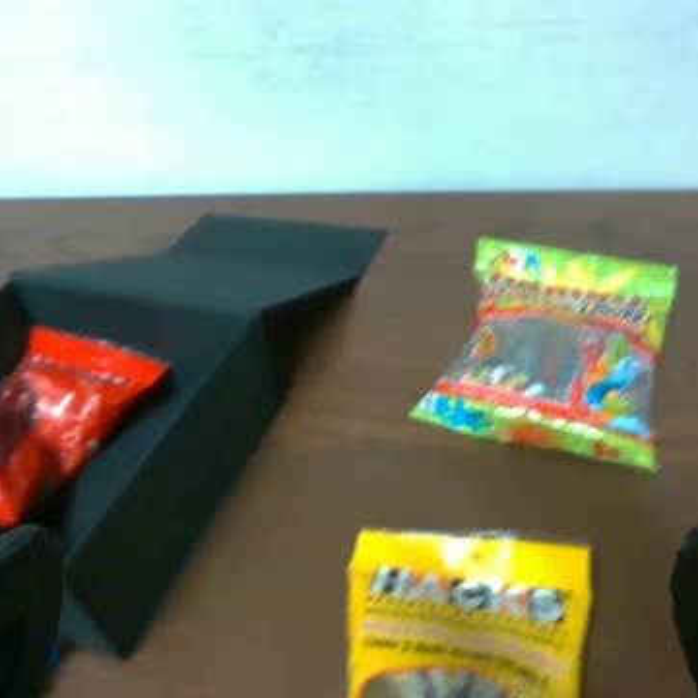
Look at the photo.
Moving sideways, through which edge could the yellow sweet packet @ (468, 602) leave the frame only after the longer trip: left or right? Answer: left
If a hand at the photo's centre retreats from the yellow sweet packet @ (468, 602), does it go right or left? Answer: left
